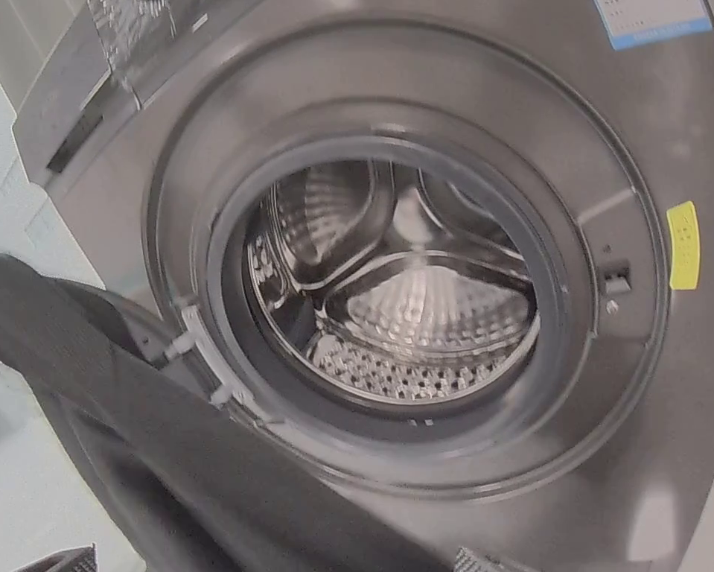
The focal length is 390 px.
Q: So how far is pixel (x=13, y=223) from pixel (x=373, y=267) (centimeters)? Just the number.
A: 203.7
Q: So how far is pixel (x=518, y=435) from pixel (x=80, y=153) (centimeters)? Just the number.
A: 48.5
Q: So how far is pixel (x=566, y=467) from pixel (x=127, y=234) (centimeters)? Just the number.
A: 47.5
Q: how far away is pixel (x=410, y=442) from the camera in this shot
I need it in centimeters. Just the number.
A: 37.9
